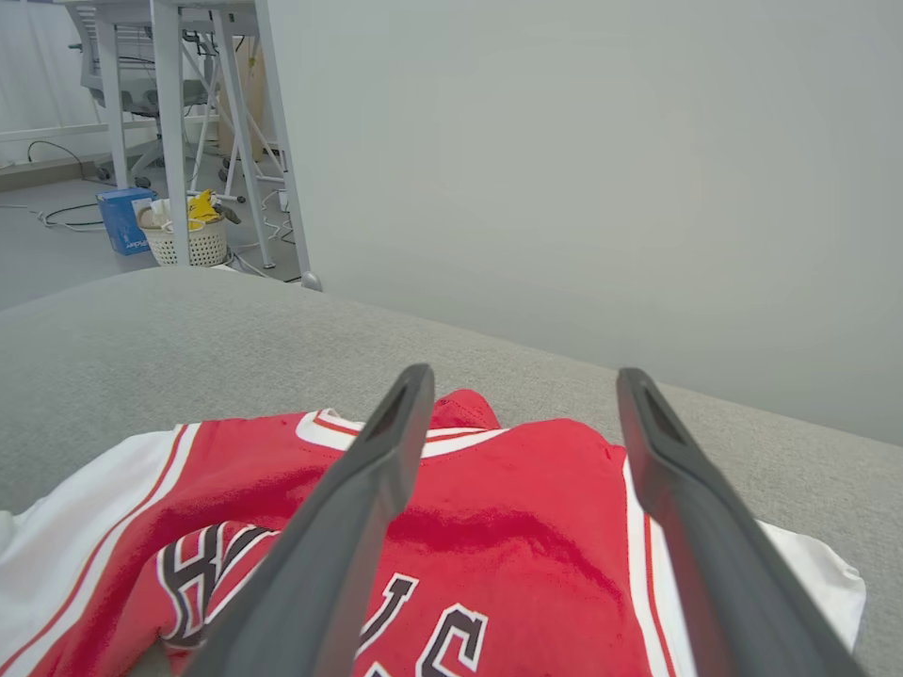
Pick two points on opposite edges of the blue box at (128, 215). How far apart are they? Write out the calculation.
Physical size ~ 21.5 cm
Opposite edges: (125, 189), (133, 254)
Apparent size = sqrt((133 - 125)**2 + (254 - 189)**2) = 65 px
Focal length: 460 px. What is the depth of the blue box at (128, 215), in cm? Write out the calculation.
Depth = focal length * physical size / apparent size = 460 * 21.5 / 65 = 152.2 cm
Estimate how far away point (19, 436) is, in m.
0.290
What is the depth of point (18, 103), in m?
2.217
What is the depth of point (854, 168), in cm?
43.7
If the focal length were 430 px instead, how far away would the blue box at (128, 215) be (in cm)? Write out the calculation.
Depth = focal length * physical size / apparent size = 430 * 21.5 / 65 = 142.2 cm
